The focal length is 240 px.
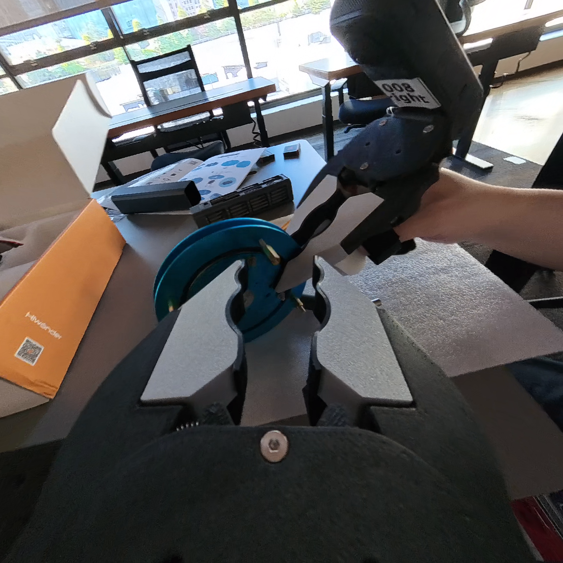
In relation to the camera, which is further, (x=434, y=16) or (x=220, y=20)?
(x=220, y=20)

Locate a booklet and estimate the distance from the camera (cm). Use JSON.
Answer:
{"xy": [219, 170], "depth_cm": 57.1}

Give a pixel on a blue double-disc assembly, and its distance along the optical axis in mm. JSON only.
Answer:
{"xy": [213, 249], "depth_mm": 150}

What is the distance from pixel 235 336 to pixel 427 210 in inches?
7.03

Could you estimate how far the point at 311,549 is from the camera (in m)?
0.038

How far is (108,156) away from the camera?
4.177ft

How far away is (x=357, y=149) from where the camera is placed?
18.6 centimetres

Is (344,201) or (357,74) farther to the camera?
(357,74)

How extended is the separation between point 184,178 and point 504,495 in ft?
2.265

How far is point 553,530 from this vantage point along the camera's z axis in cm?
17.0

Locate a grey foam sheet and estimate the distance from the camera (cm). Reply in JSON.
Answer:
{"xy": [442, 304], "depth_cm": 21.3}

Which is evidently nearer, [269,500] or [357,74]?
[269,500]

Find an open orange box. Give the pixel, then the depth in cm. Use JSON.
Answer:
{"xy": [61, 289], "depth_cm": 26.2}

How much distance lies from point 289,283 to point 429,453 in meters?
0.140

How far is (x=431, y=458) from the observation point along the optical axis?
5.1 cm

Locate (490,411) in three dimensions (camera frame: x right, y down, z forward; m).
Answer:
(0.137, 0.085, 0.155)

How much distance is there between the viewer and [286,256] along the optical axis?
18.1 cm

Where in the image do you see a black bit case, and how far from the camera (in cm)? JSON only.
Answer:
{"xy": [243, 201], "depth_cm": 38.0}

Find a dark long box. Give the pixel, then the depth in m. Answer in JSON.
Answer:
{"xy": [152, 198], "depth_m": 0.463}

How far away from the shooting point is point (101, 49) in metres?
2.450

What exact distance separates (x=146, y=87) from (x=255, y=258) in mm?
2278

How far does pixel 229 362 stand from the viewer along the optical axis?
0.238 feet

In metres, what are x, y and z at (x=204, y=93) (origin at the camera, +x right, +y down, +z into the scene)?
(-0.486, -1.192, 1.496)
